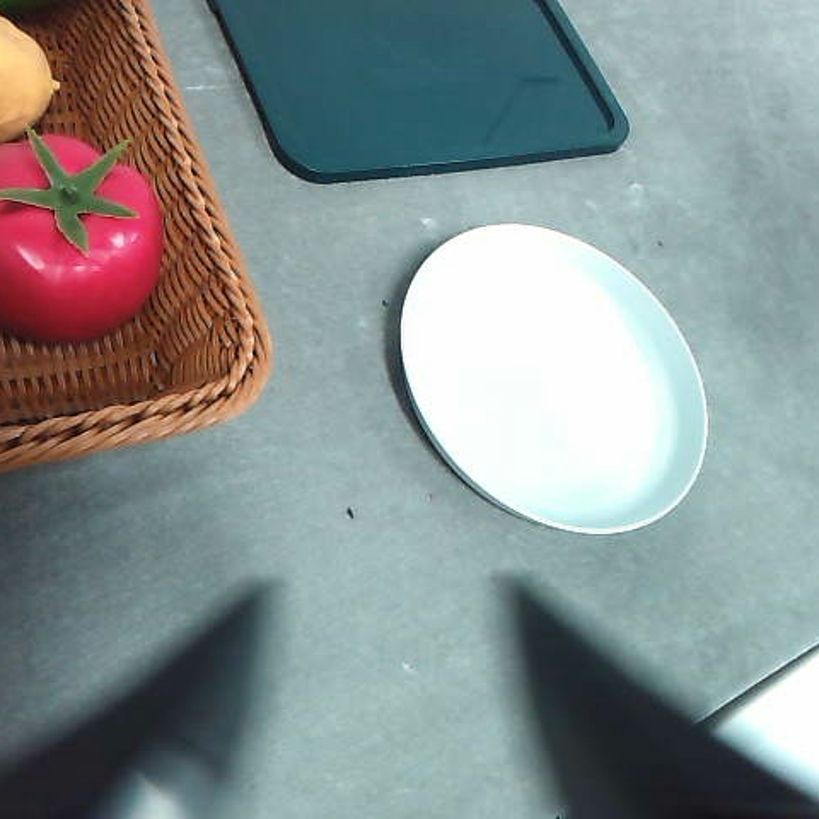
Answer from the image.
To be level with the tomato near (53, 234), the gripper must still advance 180 millimetres.
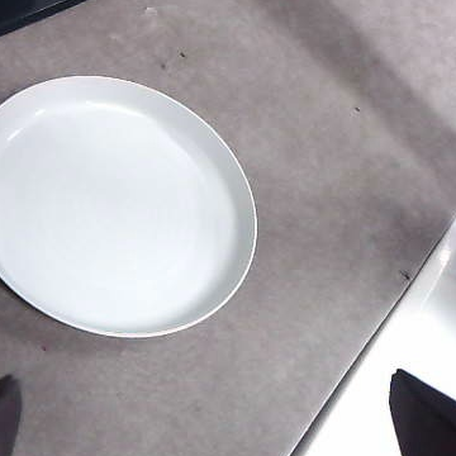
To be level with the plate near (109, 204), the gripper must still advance 256 millimetres.
